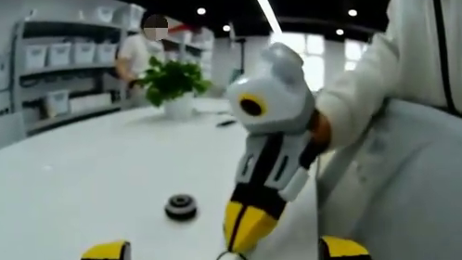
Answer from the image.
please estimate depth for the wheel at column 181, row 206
roughly 245 mm
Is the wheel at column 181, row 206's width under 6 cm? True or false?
true
